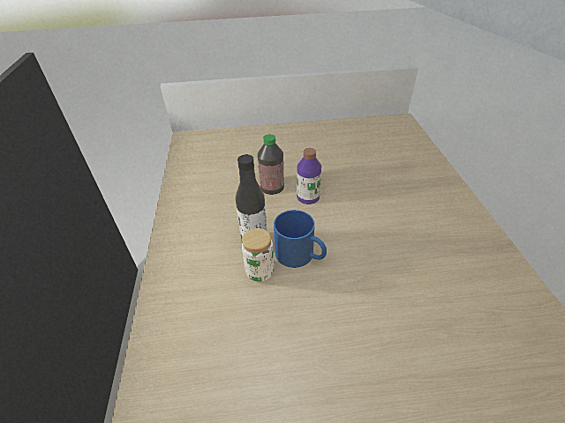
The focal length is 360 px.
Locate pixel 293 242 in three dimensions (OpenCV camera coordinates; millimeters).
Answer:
(22, 62, 715)

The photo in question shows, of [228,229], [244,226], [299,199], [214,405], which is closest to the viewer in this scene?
[214,405]

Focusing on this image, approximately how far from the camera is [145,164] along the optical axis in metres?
2.28

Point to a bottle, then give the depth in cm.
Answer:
[249,197], 70.3 cm

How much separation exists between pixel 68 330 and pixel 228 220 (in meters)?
0.60

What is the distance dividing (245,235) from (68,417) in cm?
80.0

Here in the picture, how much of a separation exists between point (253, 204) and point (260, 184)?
9.55 inches

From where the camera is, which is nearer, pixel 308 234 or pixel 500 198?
pixel 308 234

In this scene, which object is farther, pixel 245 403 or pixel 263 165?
pixel 263 165

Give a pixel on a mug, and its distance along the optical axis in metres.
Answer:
[299, 247], 0.726 metres

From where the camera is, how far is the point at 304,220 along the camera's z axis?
77.7cm

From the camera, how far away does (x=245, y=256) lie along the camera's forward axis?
0.70m

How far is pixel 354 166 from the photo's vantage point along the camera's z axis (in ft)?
3.38

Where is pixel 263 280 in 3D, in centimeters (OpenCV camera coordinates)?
(-3.9, 14.3, 73.8)

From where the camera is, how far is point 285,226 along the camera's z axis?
2.599 feet

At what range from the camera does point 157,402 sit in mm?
577

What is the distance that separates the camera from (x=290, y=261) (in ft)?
2.48

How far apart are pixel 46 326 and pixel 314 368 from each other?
0.75 m

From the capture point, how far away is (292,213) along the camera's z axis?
772mm
